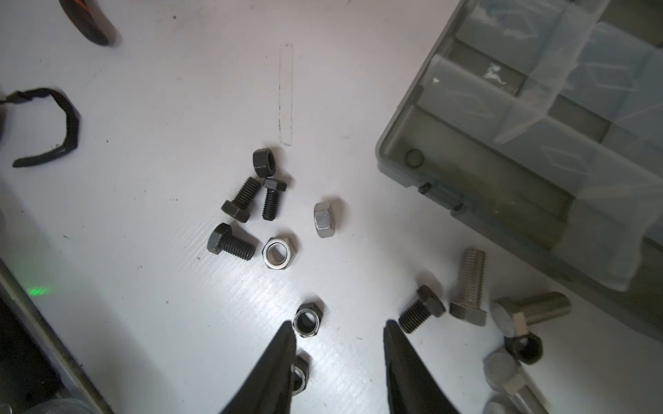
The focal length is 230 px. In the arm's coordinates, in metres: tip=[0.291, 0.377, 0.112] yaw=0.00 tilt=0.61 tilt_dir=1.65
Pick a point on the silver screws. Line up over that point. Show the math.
Silver screws: at (468, 283)
Where the gripper would land: (341, 287)
Gap right in the image ~ 0.096 m
Gap up in the image ~ 0.008 m
Image right, in the arm's axes = (cos(yaw), sin(yaw)) = (cos(0.00), sin(0.00)) = (1.000, 0.000)
Image up, in the arm's axes = (-sin(yaw), cos(yaw)) = (0.000, 1.000)
Move = gap right * image right + gap up * image up = 0.096 * (1.000, 0.000) + 0.008 * (0.000, 1.000) = (0.096, 0.008) m
Target = tip + move = (0.291, 0.377) + (0.096, 0.008) = (0.387, 0.385) m
Length of the move = sqrt(0.096**2 + 0.008**2) = 0.096 m
Lined up before the move (within 0.02 m)? 0.096 >= 0.02, so no
